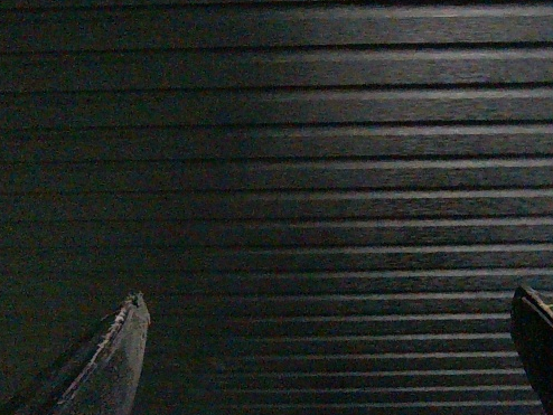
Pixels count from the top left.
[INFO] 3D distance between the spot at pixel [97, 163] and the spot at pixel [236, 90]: 9.8 centimeters.
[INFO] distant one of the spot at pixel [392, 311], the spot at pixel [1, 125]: The spot at pixel [392, 311].
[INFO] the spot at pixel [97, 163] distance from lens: 27.8 centimeters.
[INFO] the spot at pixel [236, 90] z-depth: 25.7 centimeters.
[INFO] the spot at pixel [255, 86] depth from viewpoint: 25.6 centimeters.
